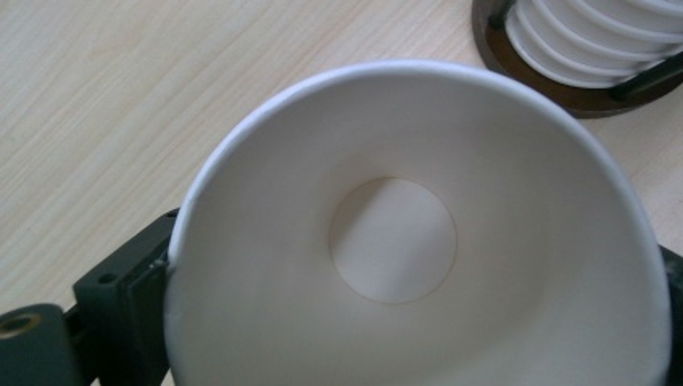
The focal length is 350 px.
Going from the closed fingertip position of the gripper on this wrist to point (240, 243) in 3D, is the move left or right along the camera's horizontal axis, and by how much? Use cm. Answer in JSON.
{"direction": "left", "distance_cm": 3.4}

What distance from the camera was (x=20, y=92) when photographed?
0.199 m

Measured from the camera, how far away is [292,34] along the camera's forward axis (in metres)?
0.188

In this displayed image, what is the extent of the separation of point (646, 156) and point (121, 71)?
275mm

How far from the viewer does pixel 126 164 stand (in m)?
0.189

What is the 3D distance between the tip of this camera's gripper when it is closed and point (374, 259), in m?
0.052

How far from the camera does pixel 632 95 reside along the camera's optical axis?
0.155m

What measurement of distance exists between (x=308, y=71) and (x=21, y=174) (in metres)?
0.171

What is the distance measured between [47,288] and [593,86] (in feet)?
0.951

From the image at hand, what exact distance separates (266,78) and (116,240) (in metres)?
0.118

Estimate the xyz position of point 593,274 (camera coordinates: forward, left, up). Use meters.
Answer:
(0.070, -0.051, -0.016)

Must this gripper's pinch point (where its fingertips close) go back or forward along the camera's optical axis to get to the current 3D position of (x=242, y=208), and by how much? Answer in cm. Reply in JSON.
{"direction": "back", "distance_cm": 3.2}

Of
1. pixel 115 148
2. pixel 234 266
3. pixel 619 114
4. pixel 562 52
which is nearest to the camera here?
pixel 234 266

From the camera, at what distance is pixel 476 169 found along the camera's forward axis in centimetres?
9.7

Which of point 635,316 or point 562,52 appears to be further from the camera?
point 562,52

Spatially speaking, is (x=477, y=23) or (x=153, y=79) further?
(x=153, y=79)

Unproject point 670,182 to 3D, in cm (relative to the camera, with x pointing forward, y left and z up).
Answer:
(16.3, -15.5, 0.5)

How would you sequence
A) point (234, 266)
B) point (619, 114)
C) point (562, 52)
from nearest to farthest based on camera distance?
point (234, 266)
point (562, 52)
point (619, 114)

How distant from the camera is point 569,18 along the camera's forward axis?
128 millimetres

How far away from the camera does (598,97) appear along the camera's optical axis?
15.9cm

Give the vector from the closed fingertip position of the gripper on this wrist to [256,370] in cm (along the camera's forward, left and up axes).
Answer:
(-3.1, 3.0, -3.5)

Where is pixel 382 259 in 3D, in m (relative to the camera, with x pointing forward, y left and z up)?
(0.159, -0.019, -0.030)

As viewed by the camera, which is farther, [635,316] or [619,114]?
[619,114]

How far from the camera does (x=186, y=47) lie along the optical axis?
0.631 feet

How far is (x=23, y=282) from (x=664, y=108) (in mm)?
340

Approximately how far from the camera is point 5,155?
7.73 inches

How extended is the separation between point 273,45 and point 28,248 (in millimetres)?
174
